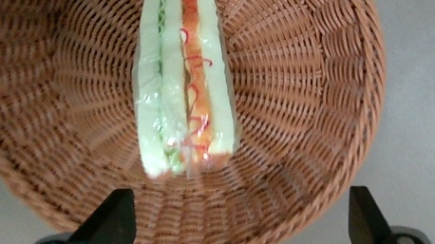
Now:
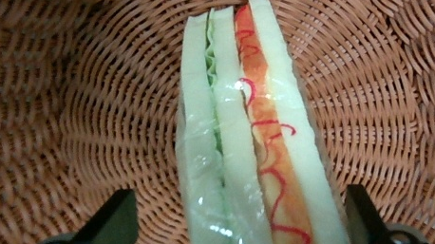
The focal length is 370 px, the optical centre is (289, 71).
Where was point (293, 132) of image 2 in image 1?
[211, 64]
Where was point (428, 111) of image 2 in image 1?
[329, 62]
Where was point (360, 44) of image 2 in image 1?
[279, 10]
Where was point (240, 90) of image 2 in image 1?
[179, 36]
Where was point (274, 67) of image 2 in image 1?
[203, 22]
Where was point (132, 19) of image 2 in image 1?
out of view
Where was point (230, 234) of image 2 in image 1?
[160, 120]
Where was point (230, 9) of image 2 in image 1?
out of view
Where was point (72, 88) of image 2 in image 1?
[62, 35]
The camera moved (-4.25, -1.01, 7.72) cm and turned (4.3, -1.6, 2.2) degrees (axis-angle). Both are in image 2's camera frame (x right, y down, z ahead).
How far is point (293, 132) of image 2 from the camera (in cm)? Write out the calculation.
Same point in image 1: (211, 64)
Lens distortion: small
With the camera's turn undone = (211, 64) rotated by (-4.3, 1.6, -2.2) degrees = (222, 95)
Shift in x = 222 - 293 = -71 px
Pixels from centre = 222 - 289 = -67 px
Depth = (focal length × move right - pixels from centre × move ahead) / shift = (370 × (-4.25) - (-67) × 7.72) / (-71) = (-1572.5 - (-517.24)) / (-71) = -1055.26 / (-71) = 14.9 cm
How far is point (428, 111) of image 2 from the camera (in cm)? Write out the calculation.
Same point in image 1: (329, 62)
Lens distortion: small
With the camera's turn undone = (329, 62) rotated by (-4.3, 1.6, -2.2) degrees = (340, 88)
Shift in x = 340 - 428 = -88 px
Pixels from centre = 340 - 289 = 51 px
Depth = (focal length × move right - pixels from centre × move ahead) / shift = (370 × (-4.25) - 51 × 7.72) / (-88) = (-1572.5 - 393.72) / (-88) = -1966.22 / (-88) = 22.3 cm
